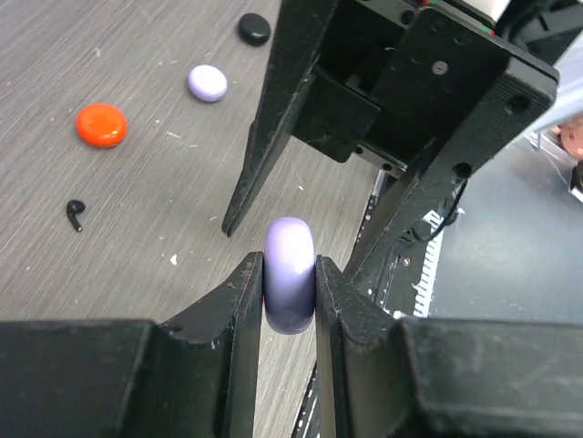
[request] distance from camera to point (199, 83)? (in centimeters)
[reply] It's roughly 44.2 centimeters from the lens.
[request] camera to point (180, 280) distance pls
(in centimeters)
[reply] Maybe 37.6 centimeters.
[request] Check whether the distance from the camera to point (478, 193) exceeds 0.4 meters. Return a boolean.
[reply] True
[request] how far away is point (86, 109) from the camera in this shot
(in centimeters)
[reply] 37.9 centimeters or so.
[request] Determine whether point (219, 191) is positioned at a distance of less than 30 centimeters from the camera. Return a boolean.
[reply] False
